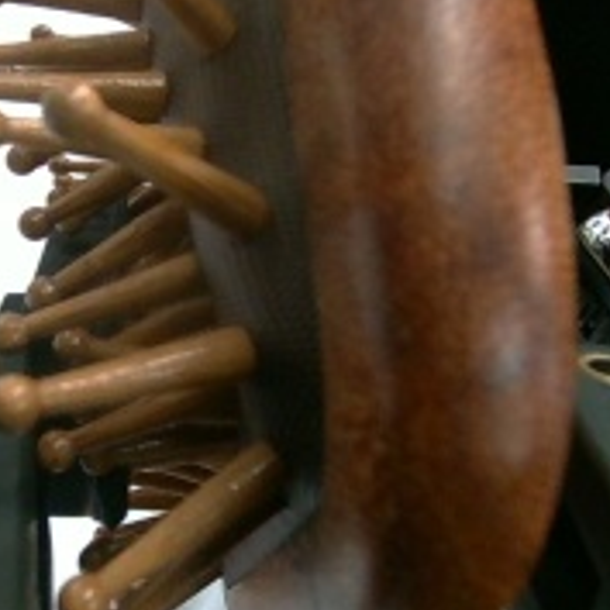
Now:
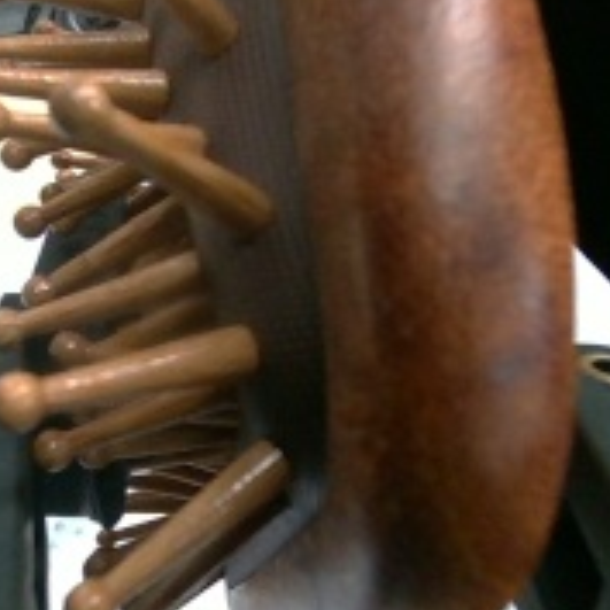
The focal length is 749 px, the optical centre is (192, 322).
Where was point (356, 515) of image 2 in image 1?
on the gripper
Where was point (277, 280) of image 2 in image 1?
on the gripper
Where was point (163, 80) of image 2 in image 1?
moved
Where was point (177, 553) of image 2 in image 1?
moved
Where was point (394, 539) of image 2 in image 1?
on the gripper
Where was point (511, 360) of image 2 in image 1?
moved
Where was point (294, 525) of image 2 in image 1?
on the gripper
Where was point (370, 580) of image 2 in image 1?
on the gripper
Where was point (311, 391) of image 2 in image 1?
on the gripper
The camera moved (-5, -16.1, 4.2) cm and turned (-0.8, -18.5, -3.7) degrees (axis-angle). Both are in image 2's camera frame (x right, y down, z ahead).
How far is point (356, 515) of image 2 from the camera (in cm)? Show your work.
In image 1: it moves with the camera, so can't triangulate
Depth ≈ 5.7 cm
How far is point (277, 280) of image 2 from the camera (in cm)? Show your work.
In image 1: it moves with the camera, so can't triangulate
Depth ≈ 6.7 cm
